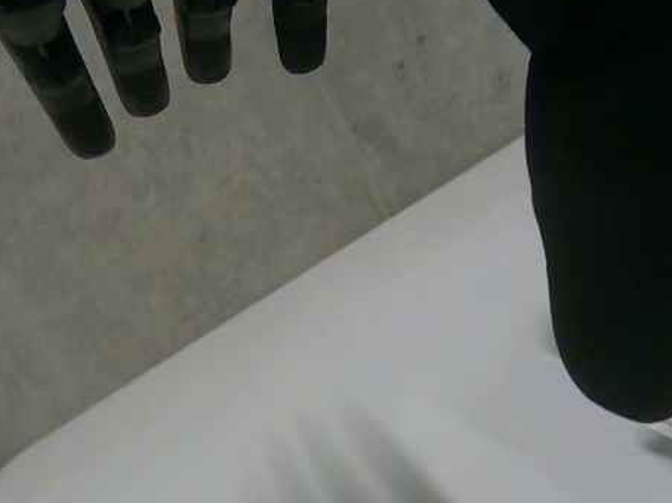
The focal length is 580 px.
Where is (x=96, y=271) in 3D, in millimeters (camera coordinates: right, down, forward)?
(-268, 23, 644)

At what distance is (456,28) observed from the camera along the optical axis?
0.724 m

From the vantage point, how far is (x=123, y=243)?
648mm

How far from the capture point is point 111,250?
64.5 centimetres

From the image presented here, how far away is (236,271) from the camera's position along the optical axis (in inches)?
27.16

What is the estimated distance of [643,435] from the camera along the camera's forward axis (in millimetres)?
255

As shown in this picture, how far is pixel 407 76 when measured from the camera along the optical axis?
2.346 feet

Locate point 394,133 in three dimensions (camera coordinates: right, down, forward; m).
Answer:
(0.071, -0.142, 0.722)

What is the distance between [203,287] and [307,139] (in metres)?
0.212

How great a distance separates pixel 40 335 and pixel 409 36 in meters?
0.548

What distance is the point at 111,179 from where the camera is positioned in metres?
0.634

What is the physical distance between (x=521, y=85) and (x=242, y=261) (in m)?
0.420

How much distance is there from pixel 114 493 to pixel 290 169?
1.306 feet

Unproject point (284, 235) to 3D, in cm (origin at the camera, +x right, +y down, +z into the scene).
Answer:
(-6.2, -1.8, 70.1)

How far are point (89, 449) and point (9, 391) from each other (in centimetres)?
15.4

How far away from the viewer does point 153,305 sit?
66.7cm

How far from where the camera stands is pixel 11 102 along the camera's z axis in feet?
1.953

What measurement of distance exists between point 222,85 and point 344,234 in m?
0.223
